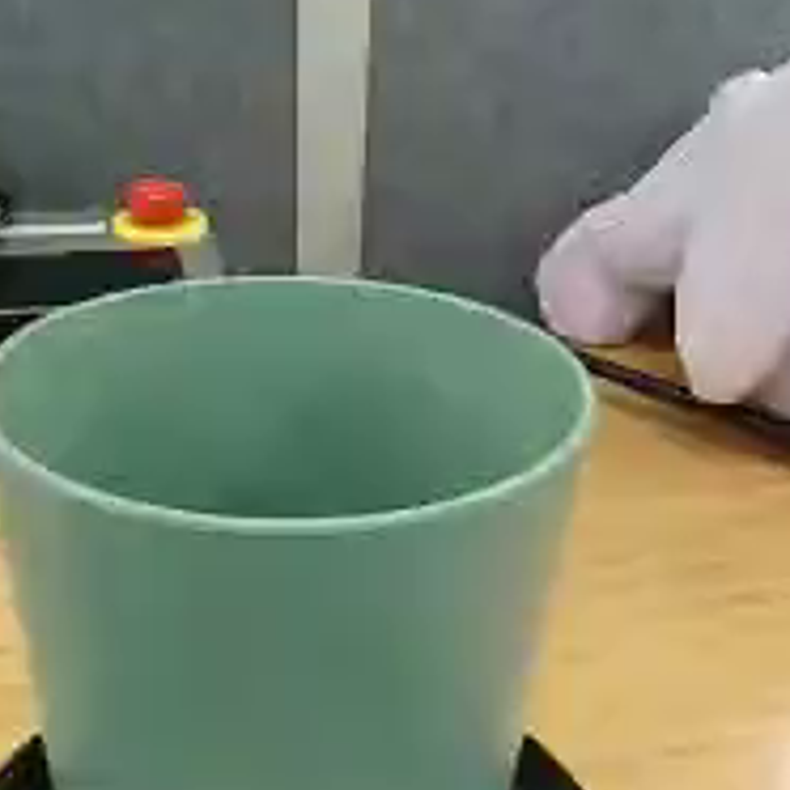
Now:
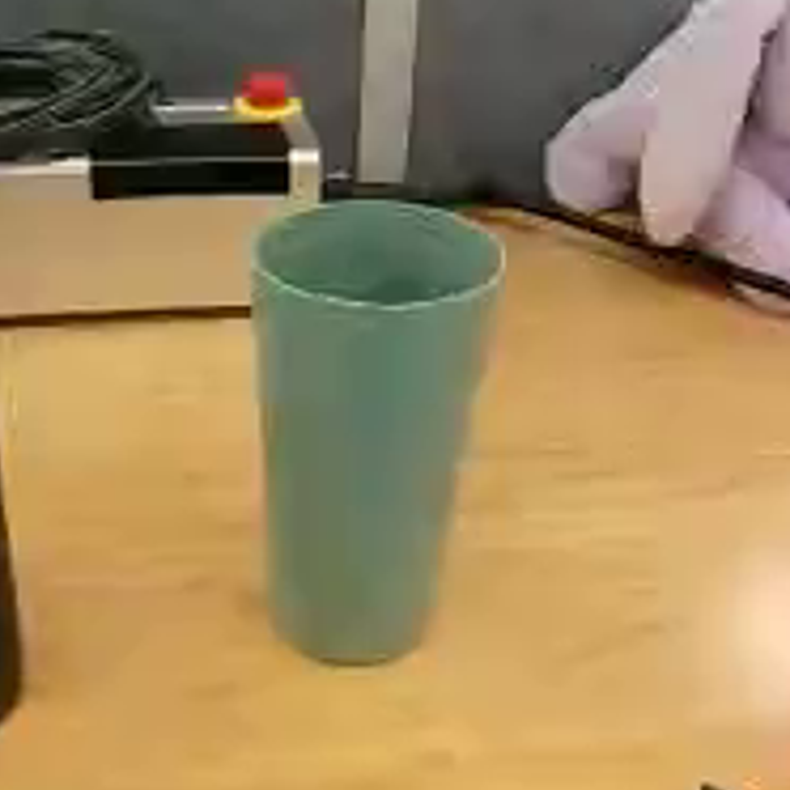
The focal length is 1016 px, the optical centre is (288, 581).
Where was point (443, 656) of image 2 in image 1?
out of view
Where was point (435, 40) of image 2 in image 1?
[389, 133]
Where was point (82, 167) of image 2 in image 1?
out of view
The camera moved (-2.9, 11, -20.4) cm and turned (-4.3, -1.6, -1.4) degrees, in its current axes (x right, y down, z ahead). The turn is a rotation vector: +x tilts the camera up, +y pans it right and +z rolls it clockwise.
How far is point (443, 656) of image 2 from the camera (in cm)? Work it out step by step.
Match in image 1: out of view, so can't triangulate
Depth by eye ≈ 43.1 cm
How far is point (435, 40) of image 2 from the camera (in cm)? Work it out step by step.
Match in image 1: (389, 133)
Lens distortion: small
Without the rotation = (389, 133) rotated by (4.3, 1.6, 1.4) degrees = (434, 40)
Disparity in x = 434 − 435 = -1 px, too small to triangulate
Depth by eye ≈ 78.4 cm
